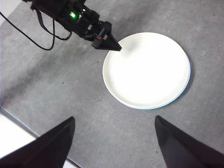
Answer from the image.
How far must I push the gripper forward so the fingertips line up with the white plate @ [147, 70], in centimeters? 28.2 centimeters.
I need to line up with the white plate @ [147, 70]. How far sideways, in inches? Right 3.2 inches.
